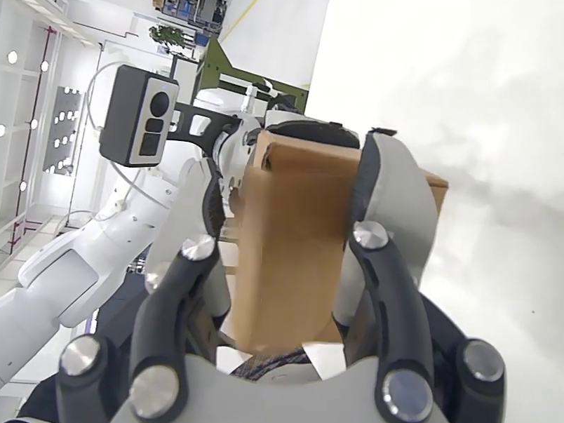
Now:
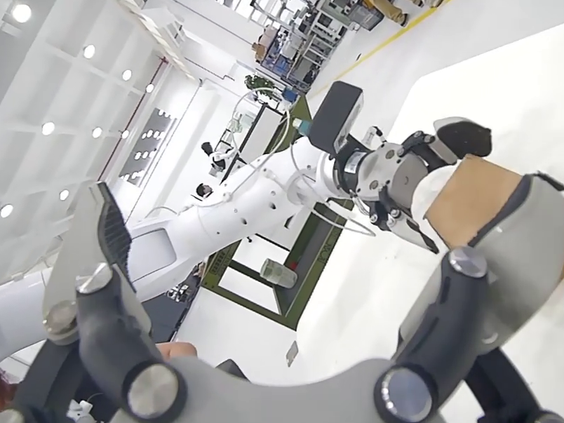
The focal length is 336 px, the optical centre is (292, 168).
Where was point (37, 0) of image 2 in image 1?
out of view
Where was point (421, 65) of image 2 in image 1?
out of view
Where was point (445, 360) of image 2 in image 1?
on the gripper
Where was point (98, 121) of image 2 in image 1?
out of view
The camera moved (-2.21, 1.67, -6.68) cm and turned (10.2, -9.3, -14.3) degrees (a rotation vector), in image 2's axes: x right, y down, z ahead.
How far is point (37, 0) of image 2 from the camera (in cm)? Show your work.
In image 1: out of view, so can't triangulate
Depth by eye ≈ 393.6 cm
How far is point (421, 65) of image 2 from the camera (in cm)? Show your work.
In image 1: out of view, so can't triangulate
Depth by eye ≈ 228.1 cm
